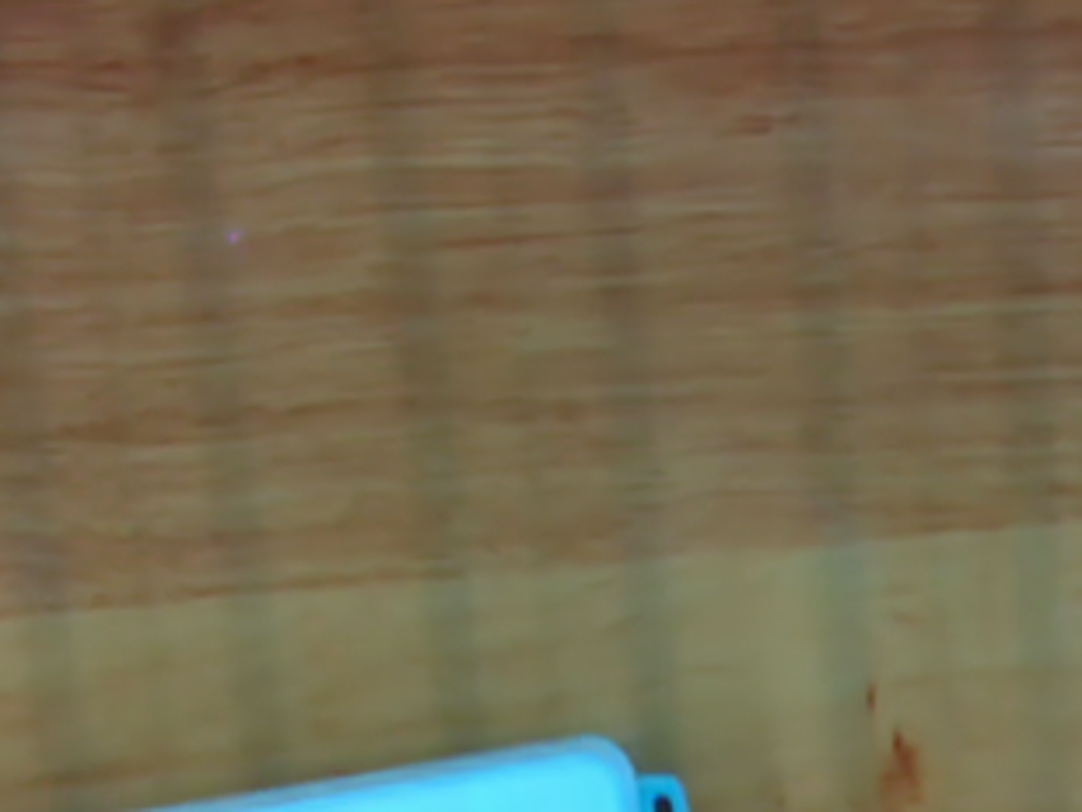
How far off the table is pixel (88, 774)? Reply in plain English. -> It's 0.0 cm up.
